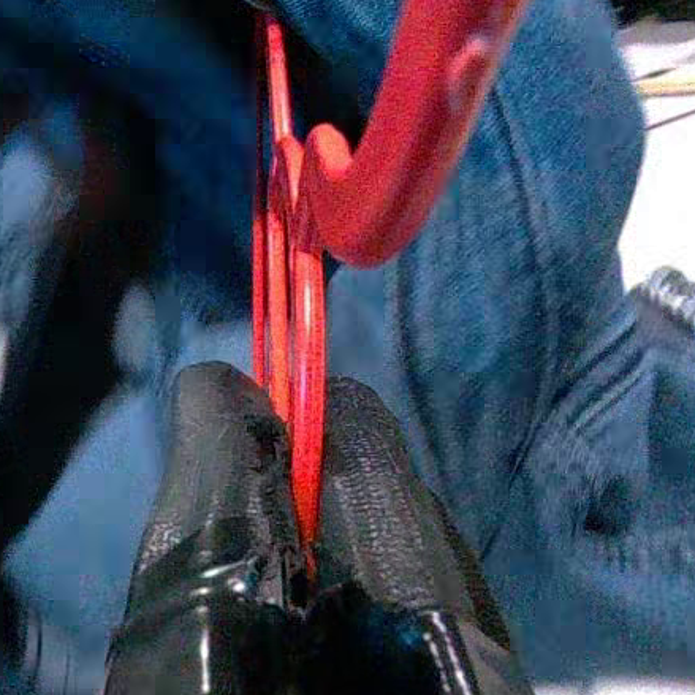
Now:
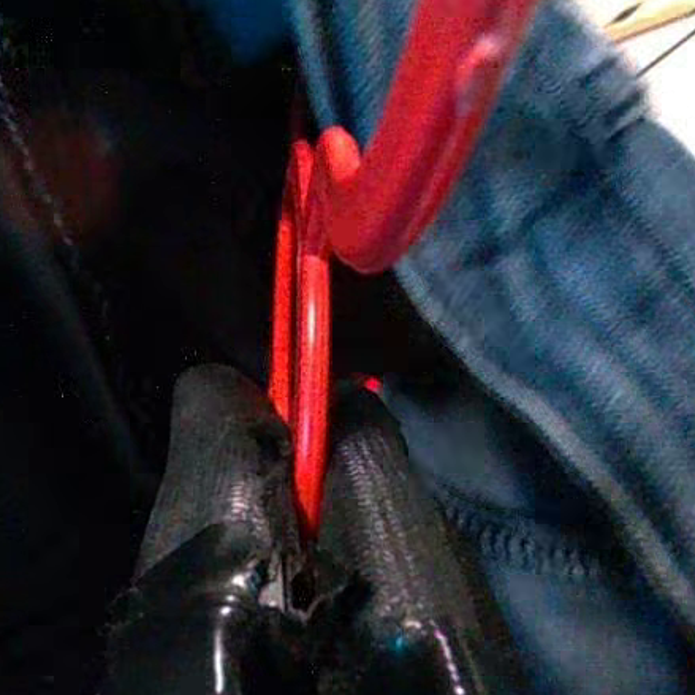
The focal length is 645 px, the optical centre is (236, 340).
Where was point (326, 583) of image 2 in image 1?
on the gripper
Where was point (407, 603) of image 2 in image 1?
on the gripper
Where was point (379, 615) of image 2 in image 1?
on the gripper
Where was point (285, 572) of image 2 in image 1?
on the gripper
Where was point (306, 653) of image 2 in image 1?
on the gripper
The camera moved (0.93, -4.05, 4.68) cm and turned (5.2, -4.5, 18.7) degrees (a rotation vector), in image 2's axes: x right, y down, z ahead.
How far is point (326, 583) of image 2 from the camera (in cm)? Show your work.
In image 1: it moves with the camera, so can't triangulate
Depth ≈ 5.9 cm
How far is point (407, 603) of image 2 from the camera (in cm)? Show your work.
In image 1: it moves with the camera, so can't triangulate
Depth ≈ 5.5 cm
